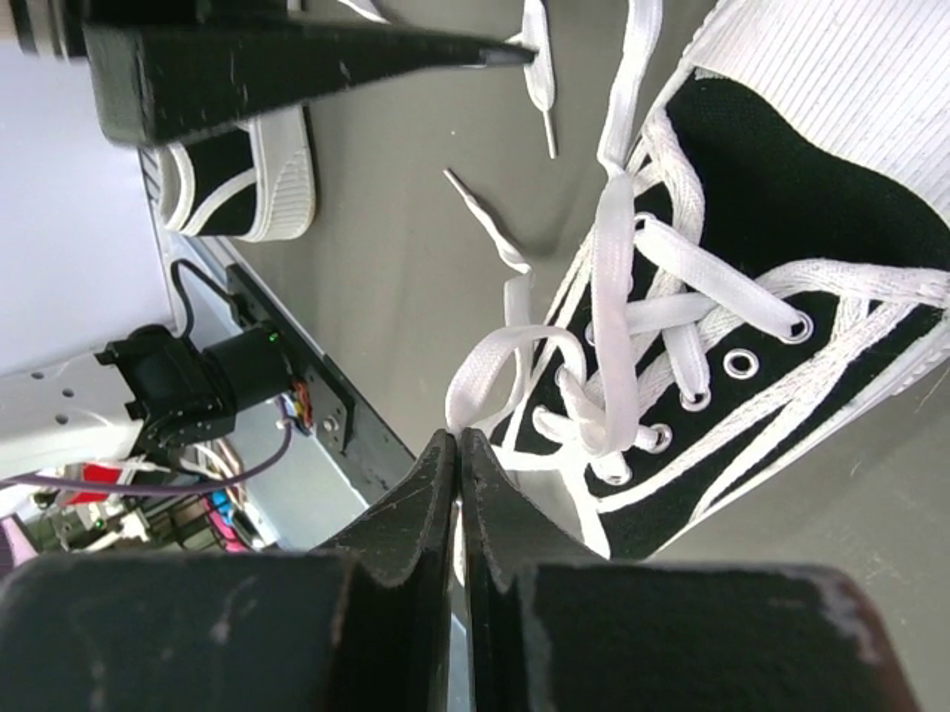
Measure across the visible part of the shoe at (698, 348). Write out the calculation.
Real span: about 13.9 cm
Endpoints: (698, 33), (698, 521)
Apparent span = 521 - 33 = 488 px
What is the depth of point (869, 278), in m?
0.125
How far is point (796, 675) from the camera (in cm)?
3.0
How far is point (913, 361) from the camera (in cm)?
13.4
